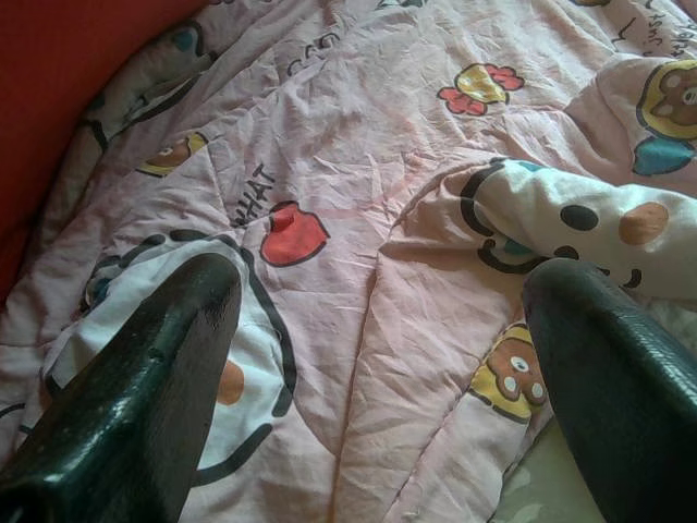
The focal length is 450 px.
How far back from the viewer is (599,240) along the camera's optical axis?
0.31m

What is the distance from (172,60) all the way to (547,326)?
0.59 m

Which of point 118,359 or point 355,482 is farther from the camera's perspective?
point 355,482

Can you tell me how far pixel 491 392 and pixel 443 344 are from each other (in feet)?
0.15

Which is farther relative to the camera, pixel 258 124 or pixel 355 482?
pixel 258 124

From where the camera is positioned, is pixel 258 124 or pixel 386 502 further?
pixel 258 124

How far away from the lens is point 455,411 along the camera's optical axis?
0.29 metres

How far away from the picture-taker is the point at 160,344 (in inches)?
2.60

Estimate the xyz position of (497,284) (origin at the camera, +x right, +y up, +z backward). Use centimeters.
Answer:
(11.5, -1.8, -34.7)

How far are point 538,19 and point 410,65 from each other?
23.5 cm

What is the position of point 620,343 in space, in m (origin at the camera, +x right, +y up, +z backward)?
(0.042, -0.013, -0.069)

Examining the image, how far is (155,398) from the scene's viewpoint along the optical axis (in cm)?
6.1

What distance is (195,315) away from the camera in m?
0.07

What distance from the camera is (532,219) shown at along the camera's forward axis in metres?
0.34

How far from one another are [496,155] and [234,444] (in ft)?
1.19

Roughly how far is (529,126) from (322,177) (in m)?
0.24

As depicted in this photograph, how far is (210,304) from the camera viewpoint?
0.272ft

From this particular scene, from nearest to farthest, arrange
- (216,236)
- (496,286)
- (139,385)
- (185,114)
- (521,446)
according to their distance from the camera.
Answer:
(139,385) < (521,446) < (496,286) < (216,236) < (185,114)

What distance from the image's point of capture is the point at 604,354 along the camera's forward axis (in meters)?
0.07

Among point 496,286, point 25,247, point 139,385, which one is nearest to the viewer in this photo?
point 139,385

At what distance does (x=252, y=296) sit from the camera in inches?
14.53

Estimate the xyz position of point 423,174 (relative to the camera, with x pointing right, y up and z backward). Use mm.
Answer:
(74, 89, -450)

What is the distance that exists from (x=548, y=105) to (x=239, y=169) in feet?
1.18
